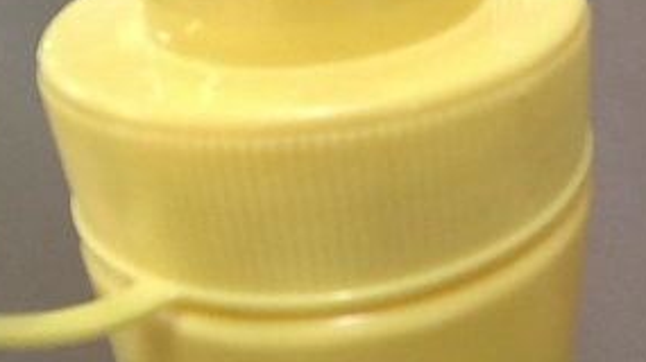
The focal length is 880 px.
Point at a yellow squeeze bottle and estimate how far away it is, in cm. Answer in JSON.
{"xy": [318, 107], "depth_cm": 7.1}
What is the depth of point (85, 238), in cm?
8.2
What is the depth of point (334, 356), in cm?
7.7
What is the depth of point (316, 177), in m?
0.071
